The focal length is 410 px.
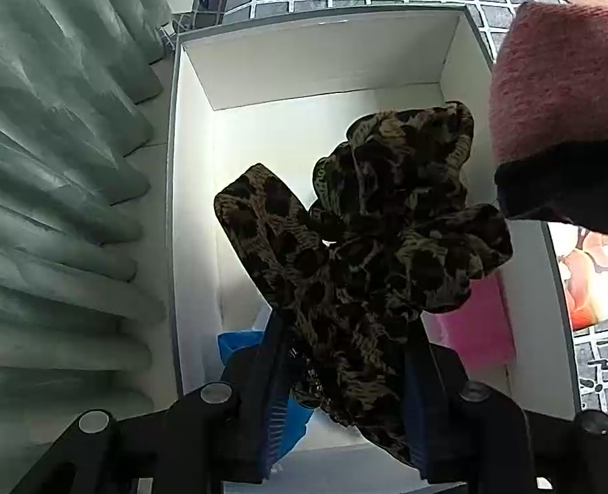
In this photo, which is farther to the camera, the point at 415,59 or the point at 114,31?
the point at 114,31

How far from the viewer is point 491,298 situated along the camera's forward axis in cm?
25.6

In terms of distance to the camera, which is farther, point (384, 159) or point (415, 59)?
point (415, 59)

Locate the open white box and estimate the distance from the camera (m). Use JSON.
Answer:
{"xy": [326, 69], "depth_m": 0.299}

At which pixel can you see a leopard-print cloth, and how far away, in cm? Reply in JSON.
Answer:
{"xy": [373, 223], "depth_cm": 9.8}

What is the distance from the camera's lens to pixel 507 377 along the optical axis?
261mm

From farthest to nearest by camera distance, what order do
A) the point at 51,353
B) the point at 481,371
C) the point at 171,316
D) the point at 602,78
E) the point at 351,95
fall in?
the point at 51,353, the point at 351,95, the point at 481,371, the point at 171,316, the point at 602,78

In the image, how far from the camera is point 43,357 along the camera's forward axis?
51.3 centimetres

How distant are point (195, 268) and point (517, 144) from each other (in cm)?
19.6

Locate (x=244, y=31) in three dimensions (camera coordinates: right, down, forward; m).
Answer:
(-0.043, -0.143, 0.248)

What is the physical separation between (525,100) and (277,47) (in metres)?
0.22

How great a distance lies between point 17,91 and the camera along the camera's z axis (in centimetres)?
48.5

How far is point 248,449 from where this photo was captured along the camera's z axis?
70 millimetres

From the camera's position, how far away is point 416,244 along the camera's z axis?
0.09 metres

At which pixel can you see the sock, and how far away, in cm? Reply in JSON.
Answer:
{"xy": [580, 96], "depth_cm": 7.9}

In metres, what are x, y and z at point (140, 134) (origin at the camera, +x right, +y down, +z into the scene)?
(-0.410, -0.269, 0.940)

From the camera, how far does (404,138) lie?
0.286ft

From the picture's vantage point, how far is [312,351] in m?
0.10

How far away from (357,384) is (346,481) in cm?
14.1

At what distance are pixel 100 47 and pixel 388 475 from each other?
3.010 ft
